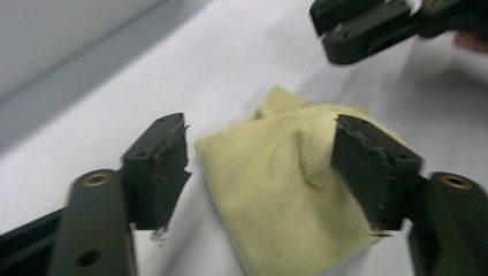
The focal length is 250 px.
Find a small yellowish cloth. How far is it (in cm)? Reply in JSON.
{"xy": [290, 212], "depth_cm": 11.6}
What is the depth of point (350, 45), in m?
0.126
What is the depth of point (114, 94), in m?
0.154
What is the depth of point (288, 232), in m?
0.119
